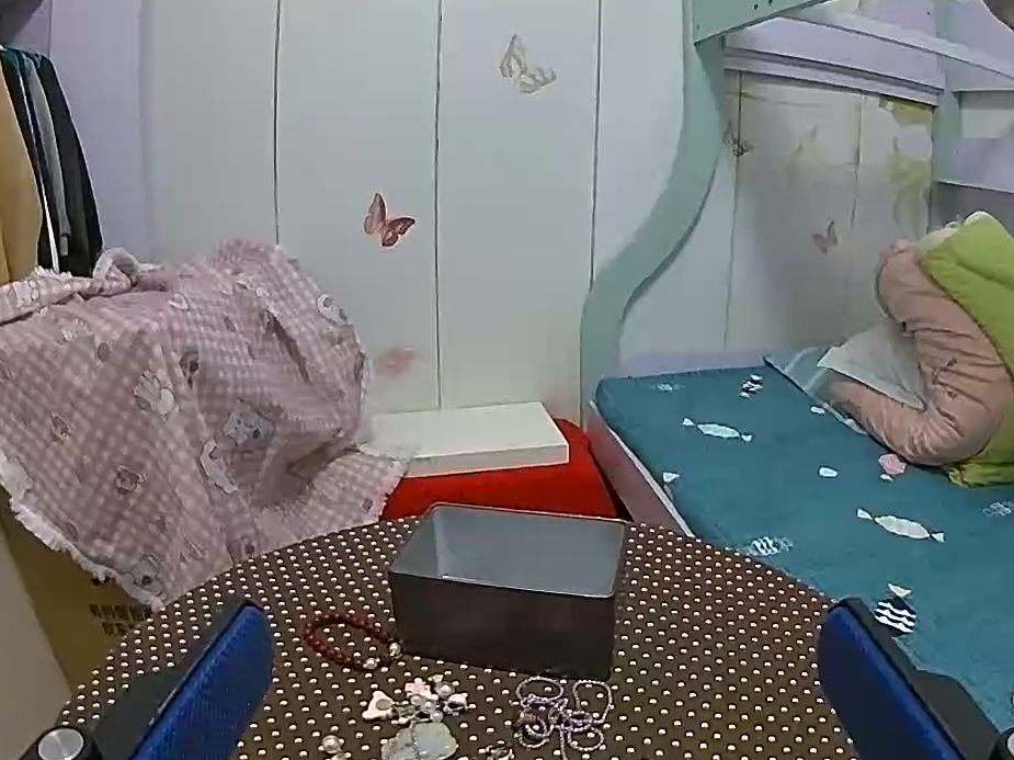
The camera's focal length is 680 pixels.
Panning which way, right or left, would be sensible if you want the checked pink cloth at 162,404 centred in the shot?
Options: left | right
left

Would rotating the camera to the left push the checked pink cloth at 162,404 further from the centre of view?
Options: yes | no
no

